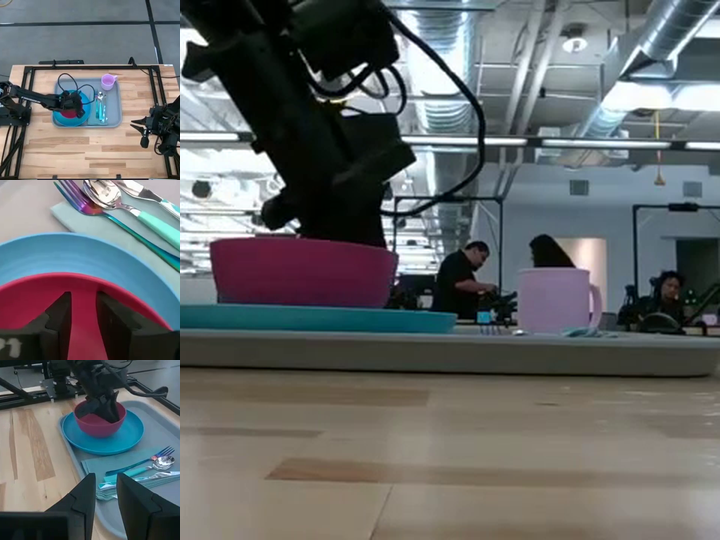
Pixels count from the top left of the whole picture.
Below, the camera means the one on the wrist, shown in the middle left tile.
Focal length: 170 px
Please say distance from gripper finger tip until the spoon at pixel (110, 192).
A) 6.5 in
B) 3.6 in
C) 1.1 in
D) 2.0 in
A
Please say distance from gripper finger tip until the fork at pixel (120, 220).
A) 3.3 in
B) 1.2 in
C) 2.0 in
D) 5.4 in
D
